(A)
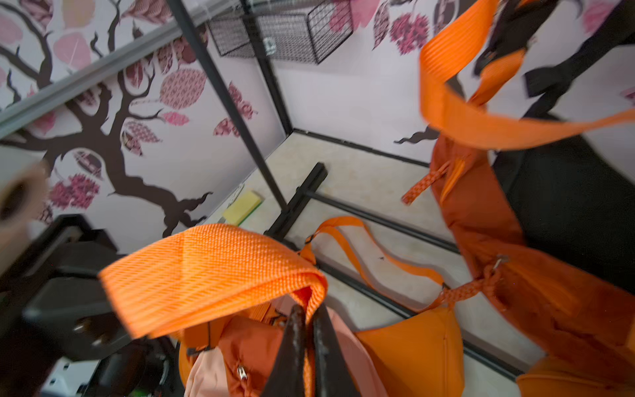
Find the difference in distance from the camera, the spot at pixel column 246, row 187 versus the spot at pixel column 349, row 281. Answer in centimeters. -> 31.1 cm
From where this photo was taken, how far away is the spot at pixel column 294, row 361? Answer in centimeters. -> 6.5 cm
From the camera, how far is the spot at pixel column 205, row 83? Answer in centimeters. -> 67.3 cm
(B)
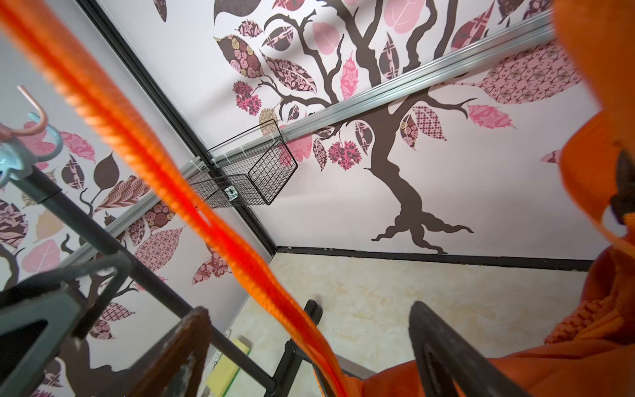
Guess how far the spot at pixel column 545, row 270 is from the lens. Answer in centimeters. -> 44.7 cm
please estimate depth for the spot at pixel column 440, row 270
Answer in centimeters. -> 54.4 cm
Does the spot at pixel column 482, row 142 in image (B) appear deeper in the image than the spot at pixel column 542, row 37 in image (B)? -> Yes
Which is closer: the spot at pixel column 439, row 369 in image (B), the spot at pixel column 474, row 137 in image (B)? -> The spot at pixel column 439, row 369 in image (B)
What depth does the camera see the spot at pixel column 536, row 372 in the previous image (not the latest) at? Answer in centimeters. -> 27.4 cm
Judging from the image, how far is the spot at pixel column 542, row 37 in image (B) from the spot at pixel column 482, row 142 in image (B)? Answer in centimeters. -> 16.7 cm
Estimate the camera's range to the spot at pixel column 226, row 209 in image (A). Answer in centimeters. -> 75.4 cm
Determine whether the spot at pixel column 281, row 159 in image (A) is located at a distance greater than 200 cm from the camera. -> No
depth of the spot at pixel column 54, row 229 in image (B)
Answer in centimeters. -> 50.5 cm
